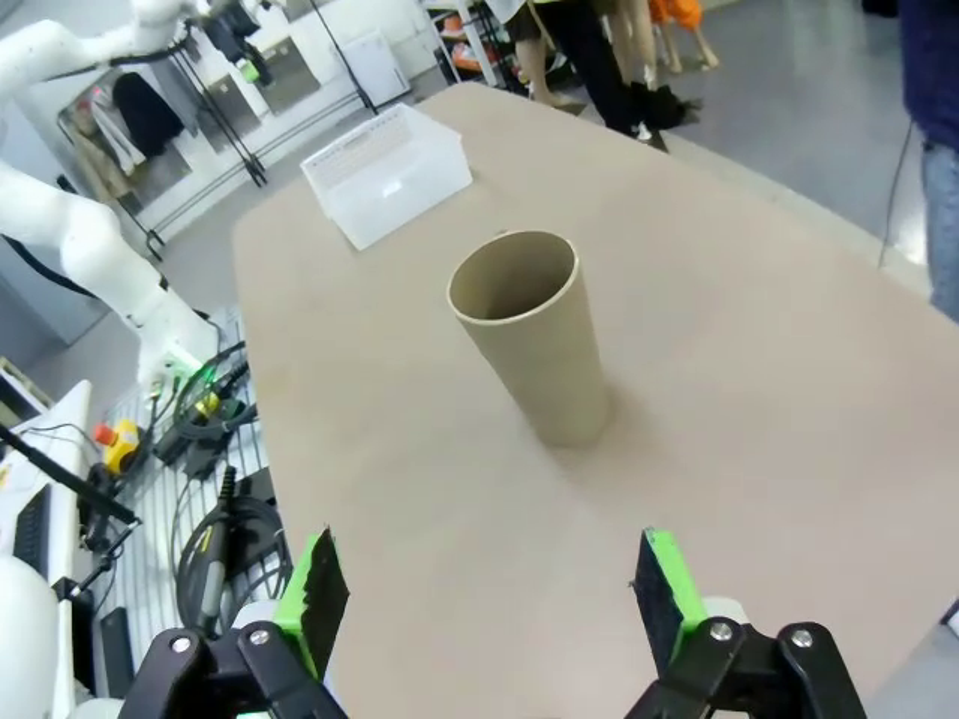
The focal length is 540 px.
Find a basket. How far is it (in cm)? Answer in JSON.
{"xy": [348, 217], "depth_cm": 67.8}
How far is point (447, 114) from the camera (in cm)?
91.5
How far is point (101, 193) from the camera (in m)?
2.957
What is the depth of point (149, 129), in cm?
291.4
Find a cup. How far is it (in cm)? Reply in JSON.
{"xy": [532, 334], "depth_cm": 31.6}
